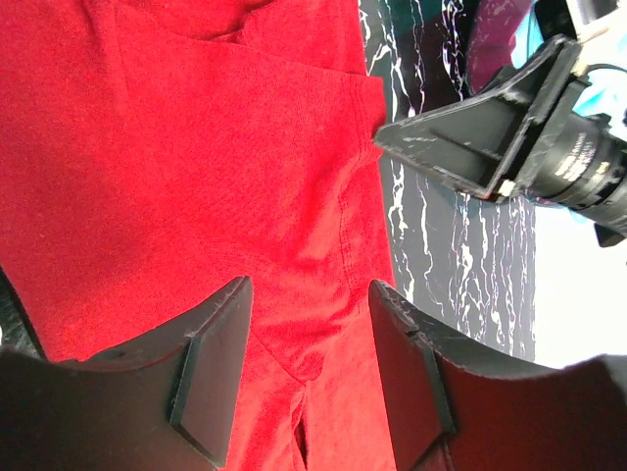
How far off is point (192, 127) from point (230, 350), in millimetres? 120
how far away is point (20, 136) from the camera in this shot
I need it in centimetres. 13.9
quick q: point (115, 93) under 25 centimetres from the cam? yes
